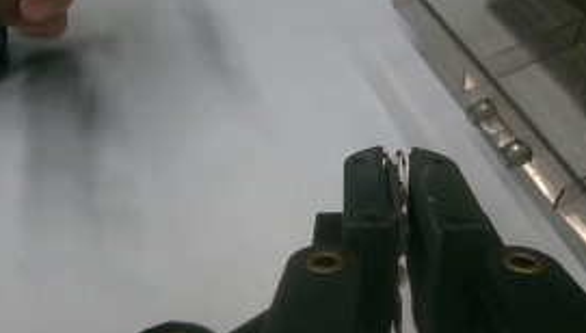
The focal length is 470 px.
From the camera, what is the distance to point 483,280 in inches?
2.65

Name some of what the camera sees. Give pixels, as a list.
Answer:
- small metal safety pin (396, 182)

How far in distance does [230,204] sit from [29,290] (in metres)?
0.10

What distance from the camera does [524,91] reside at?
0.26 meters

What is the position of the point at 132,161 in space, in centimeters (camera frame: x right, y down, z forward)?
(-8.8, -0.3, 27.3)

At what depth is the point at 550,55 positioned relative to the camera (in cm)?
25.0

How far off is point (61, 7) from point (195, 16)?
84 mm

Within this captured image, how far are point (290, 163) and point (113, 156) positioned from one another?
0.334ft

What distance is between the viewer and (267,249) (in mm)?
230

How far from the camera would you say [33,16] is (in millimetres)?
278

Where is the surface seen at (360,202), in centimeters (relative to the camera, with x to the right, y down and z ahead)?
(1.2, 0.6, 8.2)

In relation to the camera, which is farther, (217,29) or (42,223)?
(217,29)

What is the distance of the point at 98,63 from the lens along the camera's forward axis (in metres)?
0.32

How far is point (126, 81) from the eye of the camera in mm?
310

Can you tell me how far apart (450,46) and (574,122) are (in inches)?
3.51

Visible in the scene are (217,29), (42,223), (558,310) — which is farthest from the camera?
(217,29)

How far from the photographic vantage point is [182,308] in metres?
0.22
